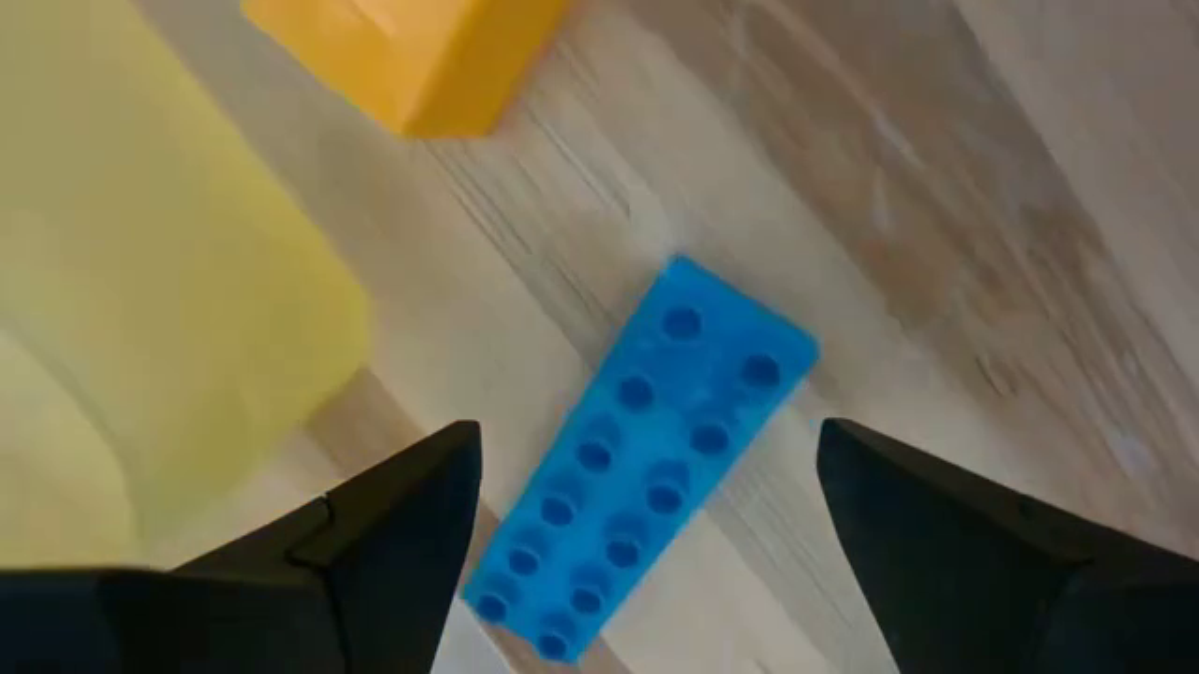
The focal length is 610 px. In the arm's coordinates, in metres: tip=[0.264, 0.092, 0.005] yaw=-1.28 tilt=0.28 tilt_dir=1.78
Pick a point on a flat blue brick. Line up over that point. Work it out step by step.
Flat blue brick: pixel (647, 459)
Where the gripper would land: (665, 434)
Error right in the picture ≈ -0.003 m
Error up in the picture ≈ -0.005 m
Picture right, in the arm's axes = (cos(yaw), sin(yaw)) = (cos(-1.28), sin(-1.28)) = (0.287, -0.958)
Picture up, in the arm's axes = (-sin(yaw), cos(yaw)) = (0.958, 0.287)
Move = error right * picture right + error up * picture up = -0.003 * (0.287, -0.958) + (-0.005) * (0.958, 0.287) = (-0.006, 0.001) m
Target = tip + move = (0.264, 0.092) + (-0.006, 0.001) = (0.258, 0.093) m
Length of the move = sqrt((-0.006)^2 + 0.001^2) = 0.006 m
Lined up before the move (within 0.02 m)? 0.006 < 0.02, so yes
